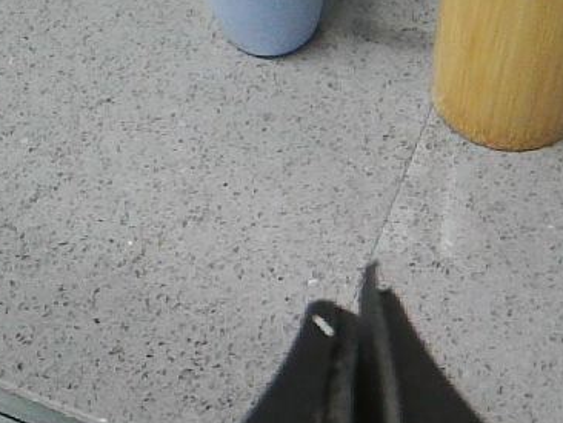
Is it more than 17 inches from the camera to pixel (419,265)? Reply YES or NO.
NO
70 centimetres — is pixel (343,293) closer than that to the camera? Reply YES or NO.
YES
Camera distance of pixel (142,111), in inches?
16.1
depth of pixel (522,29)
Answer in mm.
301
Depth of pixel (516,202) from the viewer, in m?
0.354
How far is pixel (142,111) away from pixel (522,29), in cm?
20.4
